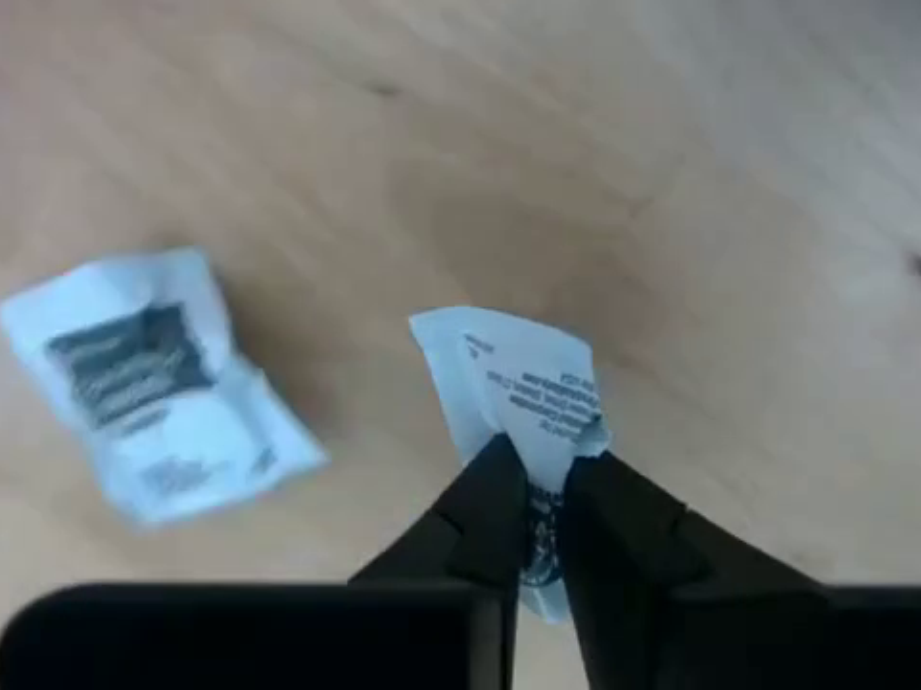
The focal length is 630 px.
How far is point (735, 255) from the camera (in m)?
0.11
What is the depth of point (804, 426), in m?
0.12
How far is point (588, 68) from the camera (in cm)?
10.3
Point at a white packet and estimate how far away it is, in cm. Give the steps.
Pixel: (187, 428)
Edges: (85, 264), (231, 503)
Size in pixels = √((231 - 85)² + (503 - 264)²) = 280 px
Physical size ≈ 5.5 cm
Depth = focal length · physical size / size in pixels = 630 · 5.5 / 280 = 12.4 cm
